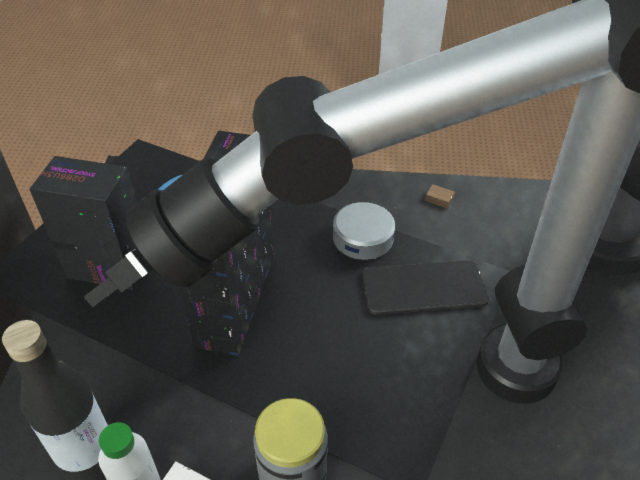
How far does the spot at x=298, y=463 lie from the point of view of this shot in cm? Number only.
62.0

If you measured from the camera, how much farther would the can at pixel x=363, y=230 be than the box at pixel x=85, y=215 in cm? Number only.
11.8

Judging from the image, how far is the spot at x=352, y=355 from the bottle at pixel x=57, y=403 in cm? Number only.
34.7

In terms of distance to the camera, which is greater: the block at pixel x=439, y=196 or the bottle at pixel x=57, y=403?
block

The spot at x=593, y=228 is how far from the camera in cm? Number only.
58.0

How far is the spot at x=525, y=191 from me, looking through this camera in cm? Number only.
101.0

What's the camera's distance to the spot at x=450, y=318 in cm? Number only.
84.5

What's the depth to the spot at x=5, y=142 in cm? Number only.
235.7

